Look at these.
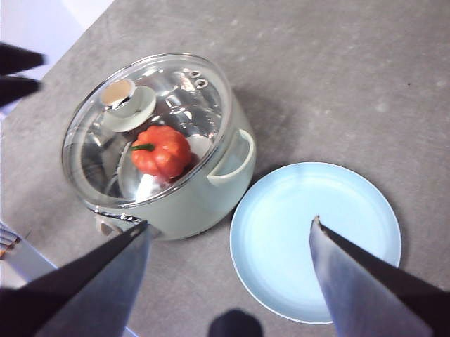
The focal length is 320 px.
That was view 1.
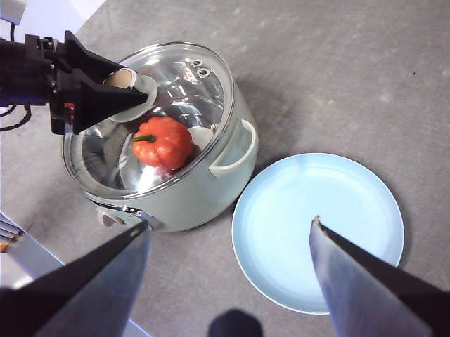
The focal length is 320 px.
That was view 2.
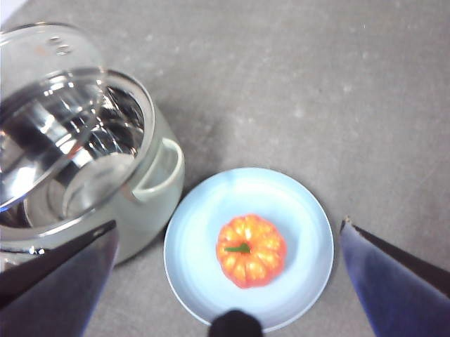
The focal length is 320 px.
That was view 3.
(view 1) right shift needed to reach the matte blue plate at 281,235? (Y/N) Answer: Y
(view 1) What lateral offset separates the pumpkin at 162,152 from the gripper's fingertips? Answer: 3.5 inches left
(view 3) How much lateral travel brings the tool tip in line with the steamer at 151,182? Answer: 3.3 inches left
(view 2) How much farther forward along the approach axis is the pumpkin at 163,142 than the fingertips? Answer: About 10.9 inches
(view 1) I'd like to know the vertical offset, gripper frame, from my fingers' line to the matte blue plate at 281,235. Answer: 6.4 inches down
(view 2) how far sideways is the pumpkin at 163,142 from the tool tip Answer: 3.4 inches left
